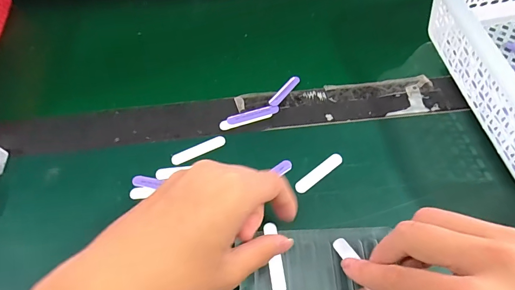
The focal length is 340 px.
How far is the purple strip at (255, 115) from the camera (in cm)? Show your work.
Edges: (227, 121), (279, 108)
Real span ≈ 5.2 cm
Span in pixels = sqrt((279 - 227)^2 + (121 - 108)^2) = 54 px
Distance = focal length * real span / span in pixels = 340 * 5.2 / 54 = 32.7 cm
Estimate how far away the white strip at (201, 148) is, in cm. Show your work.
Edges: (171, 161), (225, 138)
Real span ≈ 5.4 cm
Span in pixels = sqrt((225 - 171)^2 + (161 - 138)^2) = 59 px
Distance = focal length * real span / span in pixels = 340 * 5.4 / 59 = 31.1 cm
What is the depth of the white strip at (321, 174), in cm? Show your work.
Edges: (296, 191), (341, 155)
Real span ≈ 5.0 cm
Span in pixels = sqrt((341 - 296)^2 + (191 - 155)^2) = 58 px
Distance = focal length * real span / span in pixels = 340 * 5.0 / 58 = 29.3 cm
